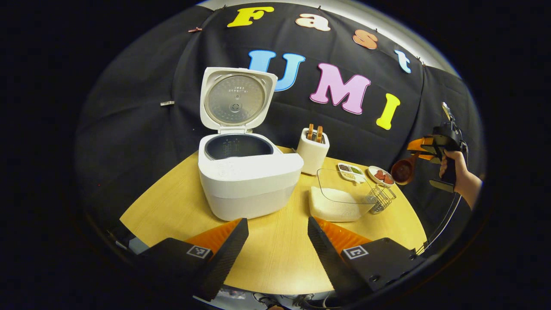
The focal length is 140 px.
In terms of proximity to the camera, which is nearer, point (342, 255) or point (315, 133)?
point (342, 255)

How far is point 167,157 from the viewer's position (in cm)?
73.7

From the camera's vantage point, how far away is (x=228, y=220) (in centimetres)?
29.1

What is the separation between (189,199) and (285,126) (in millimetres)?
612

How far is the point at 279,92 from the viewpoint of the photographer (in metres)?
0.660

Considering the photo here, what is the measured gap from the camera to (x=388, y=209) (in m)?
0.425

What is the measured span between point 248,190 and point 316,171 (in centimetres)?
39.2

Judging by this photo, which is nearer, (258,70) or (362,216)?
(362,216)

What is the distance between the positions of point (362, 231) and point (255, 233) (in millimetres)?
341

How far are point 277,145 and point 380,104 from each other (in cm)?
71.0

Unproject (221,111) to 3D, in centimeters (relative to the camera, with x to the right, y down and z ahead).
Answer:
(-18.3, -17.5, 40.0)

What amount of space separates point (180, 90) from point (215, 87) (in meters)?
0.574

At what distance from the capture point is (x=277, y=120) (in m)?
0.729

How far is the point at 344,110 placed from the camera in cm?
65.8

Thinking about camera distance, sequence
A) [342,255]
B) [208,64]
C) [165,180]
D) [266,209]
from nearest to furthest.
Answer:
1. [342,255]
2. [266,209]
3. [165,180]
4. [208,64]

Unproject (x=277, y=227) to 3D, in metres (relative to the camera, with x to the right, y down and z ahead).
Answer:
(0.000, 0.209, 0.328)

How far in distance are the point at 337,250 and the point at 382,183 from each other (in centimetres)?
71.3

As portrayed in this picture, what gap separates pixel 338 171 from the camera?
2.077 ft

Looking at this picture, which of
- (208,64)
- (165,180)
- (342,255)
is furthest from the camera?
(208,64)

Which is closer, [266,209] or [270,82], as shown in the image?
[266,209]

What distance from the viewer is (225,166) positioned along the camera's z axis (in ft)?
0.769

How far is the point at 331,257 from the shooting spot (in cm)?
7.1

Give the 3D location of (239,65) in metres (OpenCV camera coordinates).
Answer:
(-0.212, -0.601, 0.595)
